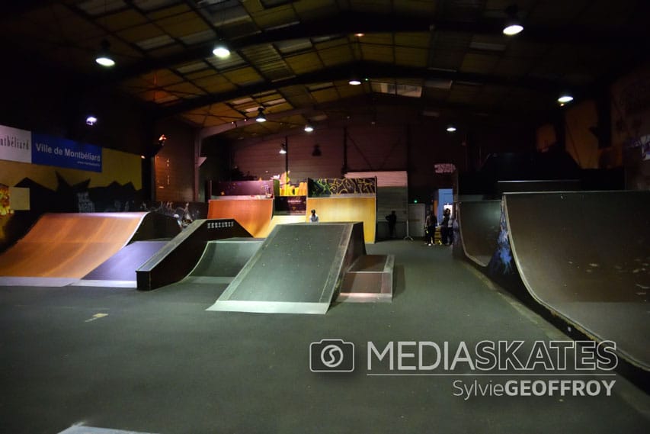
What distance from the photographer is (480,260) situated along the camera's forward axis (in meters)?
7.98

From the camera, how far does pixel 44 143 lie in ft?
33.7

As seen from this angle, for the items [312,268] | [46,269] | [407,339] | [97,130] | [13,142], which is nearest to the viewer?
[407,339]

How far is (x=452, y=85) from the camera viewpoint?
1449 cm

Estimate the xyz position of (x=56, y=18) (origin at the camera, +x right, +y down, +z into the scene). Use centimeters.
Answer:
(-638, -470, 802)

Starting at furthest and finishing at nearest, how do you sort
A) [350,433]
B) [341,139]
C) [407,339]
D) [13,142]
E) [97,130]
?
[341,139] > [97,130] > [13,142] > [407,339] > [350,433]

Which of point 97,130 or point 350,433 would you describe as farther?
point 97,130

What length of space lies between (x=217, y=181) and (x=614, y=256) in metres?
18.0

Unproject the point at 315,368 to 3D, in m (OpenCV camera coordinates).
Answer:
(-0.09, 1.31, 2.93)

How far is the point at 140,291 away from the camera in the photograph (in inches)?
238

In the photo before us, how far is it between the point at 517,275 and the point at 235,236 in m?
7.15

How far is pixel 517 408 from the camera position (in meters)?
2.29

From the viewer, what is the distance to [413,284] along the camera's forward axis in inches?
250

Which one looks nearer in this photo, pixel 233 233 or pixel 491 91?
pixel 233 233

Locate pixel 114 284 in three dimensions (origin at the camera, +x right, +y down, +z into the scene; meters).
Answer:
(-4.01, 1.29, 6.44)

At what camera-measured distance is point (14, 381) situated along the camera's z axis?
272 centimetres

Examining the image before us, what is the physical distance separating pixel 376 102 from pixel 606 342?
1774 centimetres

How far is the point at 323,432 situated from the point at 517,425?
47.0 inches

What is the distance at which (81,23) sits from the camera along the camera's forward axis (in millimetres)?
8336

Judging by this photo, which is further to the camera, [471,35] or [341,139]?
[341,139]

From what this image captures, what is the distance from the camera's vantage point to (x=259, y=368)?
9.57ft

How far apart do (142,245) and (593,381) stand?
8489 mm

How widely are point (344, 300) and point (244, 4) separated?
323 inches
